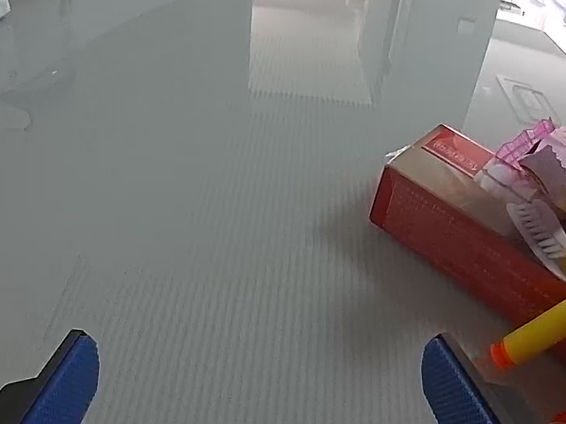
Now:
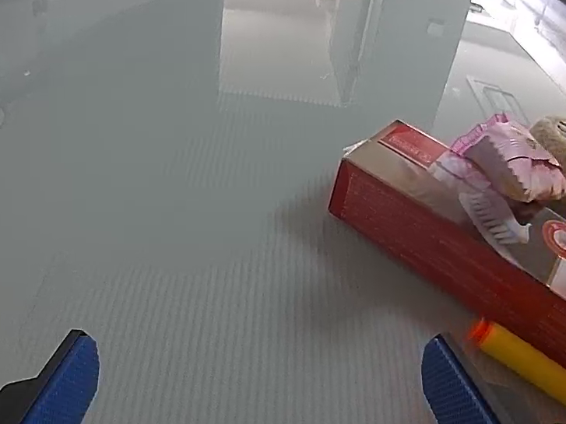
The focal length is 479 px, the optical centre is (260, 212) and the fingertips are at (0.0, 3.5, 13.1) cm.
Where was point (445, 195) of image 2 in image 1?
[491, 205]
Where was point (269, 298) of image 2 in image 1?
[307, 311]
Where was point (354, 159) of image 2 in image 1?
[397, 167]
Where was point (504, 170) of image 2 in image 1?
out of view
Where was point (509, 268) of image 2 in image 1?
[556, 282]
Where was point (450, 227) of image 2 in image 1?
[495, 239]
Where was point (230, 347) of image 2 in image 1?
[265, 361]
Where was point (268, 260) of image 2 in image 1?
[306, 270]
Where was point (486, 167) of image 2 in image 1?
[545, 179]
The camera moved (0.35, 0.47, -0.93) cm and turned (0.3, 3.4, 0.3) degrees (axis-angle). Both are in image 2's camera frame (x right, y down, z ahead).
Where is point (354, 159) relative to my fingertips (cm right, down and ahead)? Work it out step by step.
In image 1: (397, 167)
Lens distortion: too large to triangulate
Depth by eye ≈ 21.5 cm
Right of the camera = (x - centre x) × depth / focal length = (354 - 260) × 21.5 / 479 = 4.2 cm
Down from the camera = (y - centre y) × depth / focal length = (159 - 212) × 21.5 / 479 = -2.4 cm
From the fingertips = (right, down, depth) - fingertips = (4.2, -2.4, 21.5) - (0.0, 3.5, 13.1) = (4.2, -5.9, 8.4) cm
Is that point where the fingertips would close? no
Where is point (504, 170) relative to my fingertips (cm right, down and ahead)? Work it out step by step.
In image 1: out of view, so can't triangulate
Depth by eye ≈ 15.8 cm
Right of the camera ≈ 8.9 cm
Down from the camera ≈ -1.5 cm
From the fingertips = (right, down, depth) - fingertips = (8.9, -1.5, 15.8) - (0.0, 3.5, 13.1) = (8.9, -5.0, 2.7) cm
Is that point where the fingertips would close? no
